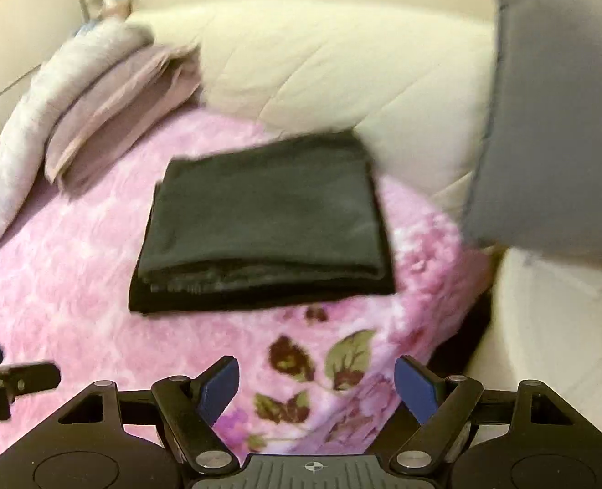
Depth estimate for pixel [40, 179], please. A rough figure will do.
28 in

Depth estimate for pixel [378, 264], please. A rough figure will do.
15 in

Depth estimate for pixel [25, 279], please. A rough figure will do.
21 in

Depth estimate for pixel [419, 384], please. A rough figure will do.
4 in

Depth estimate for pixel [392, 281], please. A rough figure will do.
16 in

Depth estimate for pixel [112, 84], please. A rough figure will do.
26 in

